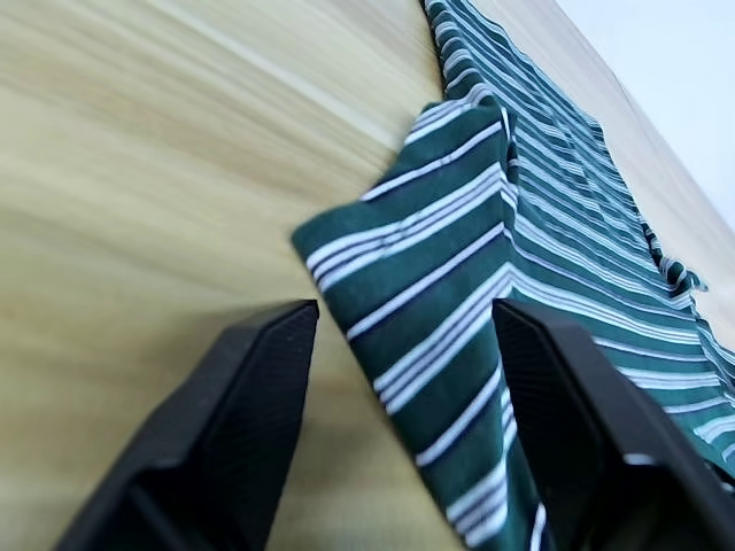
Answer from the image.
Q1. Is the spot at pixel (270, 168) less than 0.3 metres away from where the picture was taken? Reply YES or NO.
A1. YES.

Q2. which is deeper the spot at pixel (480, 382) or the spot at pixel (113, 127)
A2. The spot at pixel (480, 382).

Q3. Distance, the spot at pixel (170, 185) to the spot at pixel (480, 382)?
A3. 0.116 metres.

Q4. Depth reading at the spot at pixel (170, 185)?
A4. 0.096 metres.

